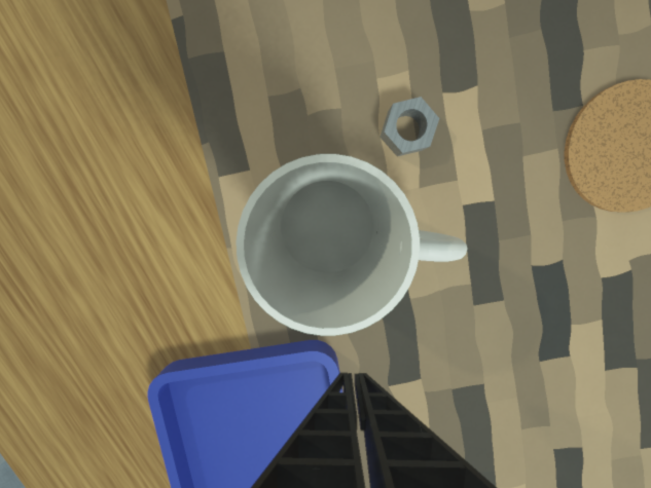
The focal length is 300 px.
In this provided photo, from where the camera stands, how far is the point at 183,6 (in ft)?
0.68

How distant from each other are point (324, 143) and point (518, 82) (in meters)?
0.14

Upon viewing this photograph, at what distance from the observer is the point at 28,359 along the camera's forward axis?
9.47 inches

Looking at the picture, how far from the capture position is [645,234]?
22.6 centimetres

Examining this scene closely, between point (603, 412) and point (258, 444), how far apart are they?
11.08 inches

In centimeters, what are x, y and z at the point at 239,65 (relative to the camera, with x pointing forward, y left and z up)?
(21.1, 6.0, 12.4)

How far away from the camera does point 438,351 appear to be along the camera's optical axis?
0.24 m

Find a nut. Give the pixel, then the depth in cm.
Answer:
[422,119], 20.6 cm

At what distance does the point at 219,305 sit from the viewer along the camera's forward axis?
235mm

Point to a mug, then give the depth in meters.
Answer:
(332,245), 0.224 meters

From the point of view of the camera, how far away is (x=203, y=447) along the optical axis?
0.25 metres

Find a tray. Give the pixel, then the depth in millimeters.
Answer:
(236, 411), 243 millimeters

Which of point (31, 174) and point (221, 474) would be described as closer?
point (31, 174)

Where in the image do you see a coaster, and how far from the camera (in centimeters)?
(615, 148), 21.4 centimeters

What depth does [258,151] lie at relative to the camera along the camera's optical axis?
0.22 meters

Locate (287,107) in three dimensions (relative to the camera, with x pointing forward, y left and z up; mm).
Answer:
(214, 27, 96)

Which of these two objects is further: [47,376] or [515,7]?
[47,376]

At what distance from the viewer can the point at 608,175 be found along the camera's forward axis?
0.22m

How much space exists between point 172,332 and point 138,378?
1.93 inches

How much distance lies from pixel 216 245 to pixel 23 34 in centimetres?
19.2
